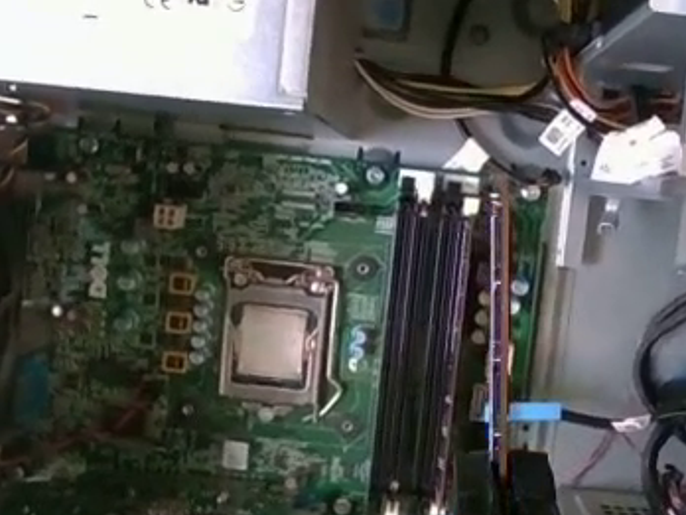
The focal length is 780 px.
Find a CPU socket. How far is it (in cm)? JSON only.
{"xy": [282, 302], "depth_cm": 35.9}
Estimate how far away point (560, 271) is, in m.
0.381
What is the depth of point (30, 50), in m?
0.213
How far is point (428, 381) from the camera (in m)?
0.360
